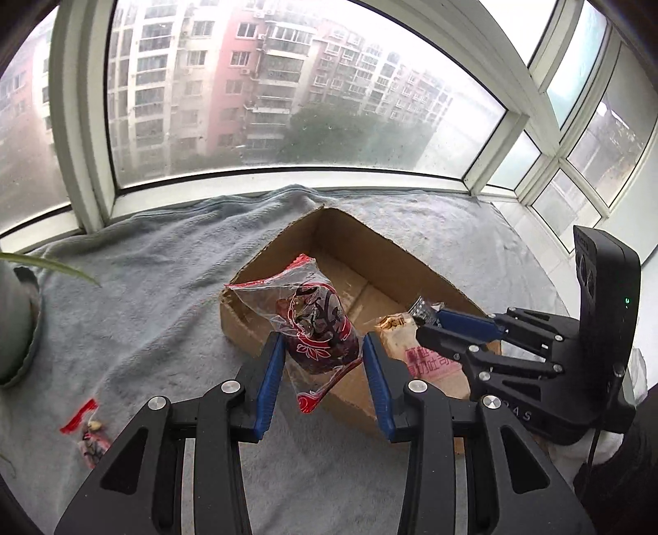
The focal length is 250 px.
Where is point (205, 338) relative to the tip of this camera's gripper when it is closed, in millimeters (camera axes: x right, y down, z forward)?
(-105, 22, 72)

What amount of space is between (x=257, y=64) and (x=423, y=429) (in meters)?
0.341

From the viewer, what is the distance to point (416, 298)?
0.920 feet

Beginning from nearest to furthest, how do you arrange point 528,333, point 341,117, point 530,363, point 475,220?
point 530,363 → point 528,333 → point 341,117 → point 475,220

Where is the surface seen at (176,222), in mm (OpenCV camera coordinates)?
(-180, -63, 267)

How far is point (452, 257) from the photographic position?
1.321 ft

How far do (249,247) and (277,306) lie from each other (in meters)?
0.180

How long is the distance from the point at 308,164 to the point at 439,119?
0.993ft

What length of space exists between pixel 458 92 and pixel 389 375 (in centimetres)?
54.8

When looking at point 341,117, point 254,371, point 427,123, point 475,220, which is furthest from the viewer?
point 475,220

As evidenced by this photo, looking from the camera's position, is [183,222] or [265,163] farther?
[265,163]

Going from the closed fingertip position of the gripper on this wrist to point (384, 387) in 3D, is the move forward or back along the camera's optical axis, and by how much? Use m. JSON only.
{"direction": "back", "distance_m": 0.053}

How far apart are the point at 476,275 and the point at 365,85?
36.7cm

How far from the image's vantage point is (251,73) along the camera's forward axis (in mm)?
218

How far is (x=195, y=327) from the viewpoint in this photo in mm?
205

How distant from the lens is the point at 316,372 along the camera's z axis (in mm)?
107

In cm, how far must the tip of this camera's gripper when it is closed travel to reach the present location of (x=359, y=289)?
16.1

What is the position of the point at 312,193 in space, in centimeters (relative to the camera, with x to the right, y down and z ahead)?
(-1.7, -11.8, 36.1)

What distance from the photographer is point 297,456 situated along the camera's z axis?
0.165 meters

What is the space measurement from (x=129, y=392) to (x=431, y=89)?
1.942ft

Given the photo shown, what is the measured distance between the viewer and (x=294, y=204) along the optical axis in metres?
0.338

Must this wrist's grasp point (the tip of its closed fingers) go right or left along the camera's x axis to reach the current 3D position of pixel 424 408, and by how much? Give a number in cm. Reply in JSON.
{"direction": "right", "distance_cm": 3.0}

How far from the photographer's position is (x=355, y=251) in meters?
0.287

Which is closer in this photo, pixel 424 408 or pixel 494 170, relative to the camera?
pixel 424 408

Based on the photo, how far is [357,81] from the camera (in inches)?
11.23

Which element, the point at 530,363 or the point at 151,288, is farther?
the point at 151,288

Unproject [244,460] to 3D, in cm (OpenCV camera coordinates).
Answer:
(-6.1, 14.5, 15.0)
